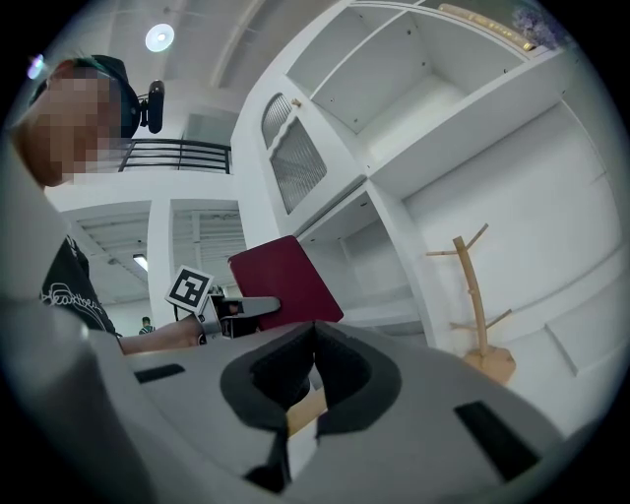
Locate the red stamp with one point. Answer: Not in this picture
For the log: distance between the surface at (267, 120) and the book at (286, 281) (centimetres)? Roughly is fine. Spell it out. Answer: Sixty-three centimetres
